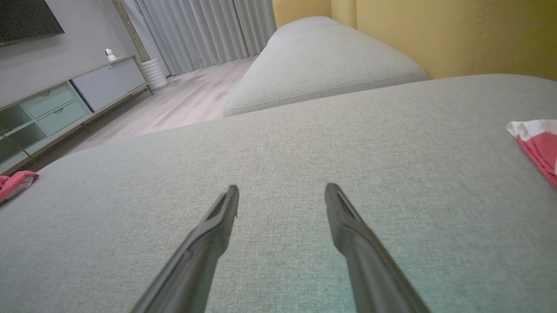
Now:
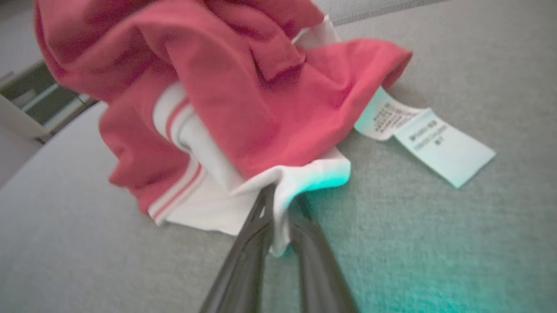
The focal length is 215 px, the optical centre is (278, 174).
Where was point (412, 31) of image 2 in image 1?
[296, 118]
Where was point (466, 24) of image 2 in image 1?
[322, 115]
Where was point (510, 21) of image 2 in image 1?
[342, 113]
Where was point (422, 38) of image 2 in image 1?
[298, 122]
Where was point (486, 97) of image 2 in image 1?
[313, 154]
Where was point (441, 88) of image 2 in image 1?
[296, 150]
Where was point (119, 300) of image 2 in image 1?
[106, 275]
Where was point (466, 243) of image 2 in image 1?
[286, 215]
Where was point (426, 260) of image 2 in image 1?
[270, 223]
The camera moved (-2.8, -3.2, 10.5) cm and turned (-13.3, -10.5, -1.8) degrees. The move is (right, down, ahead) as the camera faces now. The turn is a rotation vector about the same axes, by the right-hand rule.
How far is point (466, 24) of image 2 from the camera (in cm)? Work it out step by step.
In image 1: (322, 115)
Lens distortion: too large to triangulate
Depth by eye ≈ 15.7 cm
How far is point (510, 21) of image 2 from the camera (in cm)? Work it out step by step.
In image 1: (342, 113)
Lens distortion: too large to triangulate
Depth by eye ≈ 14.4 cm
